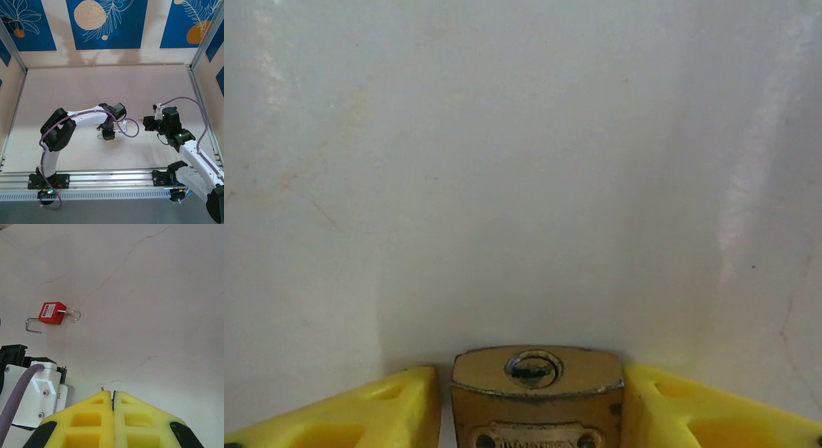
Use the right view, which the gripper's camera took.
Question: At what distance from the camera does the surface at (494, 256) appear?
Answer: ~8.1 cm

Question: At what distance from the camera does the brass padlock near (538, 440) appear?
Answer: ~7.9 cm

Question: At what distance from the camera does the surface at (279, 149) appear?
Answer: ~7.3 cm

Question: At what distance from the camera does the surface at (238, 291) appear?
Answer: ~8.5 cm

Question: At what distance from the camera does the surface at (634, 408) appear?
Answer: ~8.0 cm

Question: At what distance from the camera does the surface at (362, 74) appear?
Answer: ~6.8 cm

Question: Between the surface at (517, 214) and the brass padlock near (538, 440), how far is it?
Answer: ~3.7 cm

